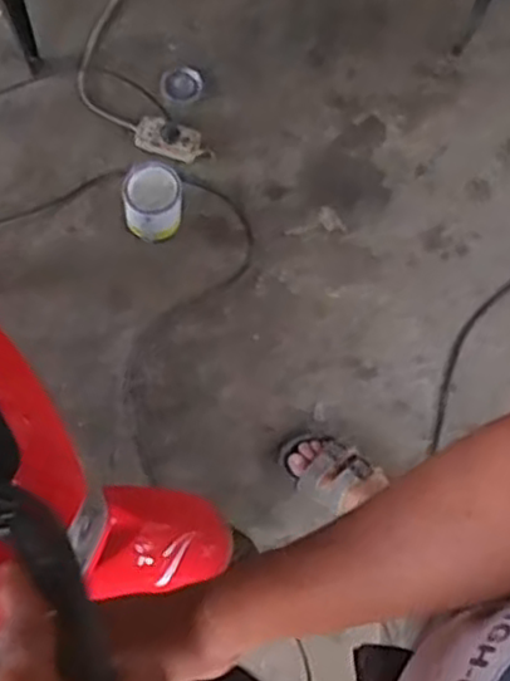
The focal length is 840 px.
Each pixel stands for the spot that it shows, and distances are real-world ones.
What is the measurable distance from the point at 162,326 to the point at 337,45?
65.6 cm

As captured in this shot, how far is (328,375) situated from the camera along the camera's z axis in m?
1.456

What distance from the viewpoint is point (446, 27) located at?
65.07 inches

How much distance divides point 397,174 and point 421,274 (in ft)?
0.659

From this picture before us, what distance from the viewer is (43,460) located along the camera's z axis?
68.7 cm

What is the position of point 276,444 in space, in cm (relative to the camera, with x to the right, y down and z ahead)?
(3.4, 17.5, 143.4)

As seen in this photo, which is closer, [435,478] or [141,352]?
[435,478]

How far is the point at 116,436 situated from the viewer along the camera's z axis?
139.9 cm

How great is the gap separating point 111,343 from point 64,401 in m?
0.133

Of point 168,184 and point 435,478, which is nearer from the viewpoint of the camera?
point 435,478

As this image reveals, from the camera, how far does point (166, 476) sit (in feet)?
4.611

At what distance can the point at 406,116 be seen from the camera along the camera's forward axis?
5.373 feet

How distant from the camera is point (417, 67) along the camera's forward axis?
1666 mm

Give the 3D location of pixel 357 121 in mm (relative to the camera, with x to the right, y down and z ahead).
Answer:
(186, -408, 1604)

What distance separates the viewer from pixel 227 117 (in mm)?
1551

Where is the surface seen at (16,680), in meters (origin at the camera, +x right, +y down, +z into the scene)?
(-0.096, 0.136, 0.330)

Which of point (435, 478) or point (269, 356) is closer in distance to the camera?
point (435, 478)

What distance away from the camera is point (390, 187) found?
1.591 metres

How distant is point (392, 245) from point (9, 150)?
71.6 cm

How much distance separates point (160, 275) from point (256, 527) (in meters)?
0.466

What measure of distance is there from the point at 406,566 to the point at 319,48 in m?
1.413
